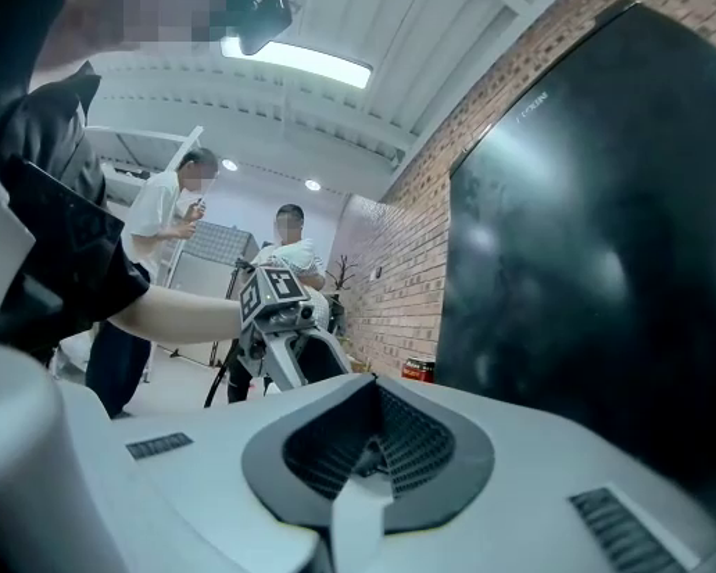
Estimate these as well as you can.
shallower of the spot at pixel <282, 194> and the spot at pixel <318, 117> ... spot at pixel <318, 117>
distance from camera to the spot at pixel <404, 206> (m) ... 1.61
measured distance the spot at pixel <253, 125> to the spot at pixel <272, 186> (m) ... 1.51
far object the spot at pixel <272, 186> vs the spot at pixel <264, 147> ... spot at pixel <272, 186>
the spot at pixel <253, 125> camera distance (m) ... 1.95
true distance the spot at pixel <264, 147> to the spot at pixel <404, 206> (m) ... 1.81
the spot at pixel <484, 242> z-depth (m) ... 0.22
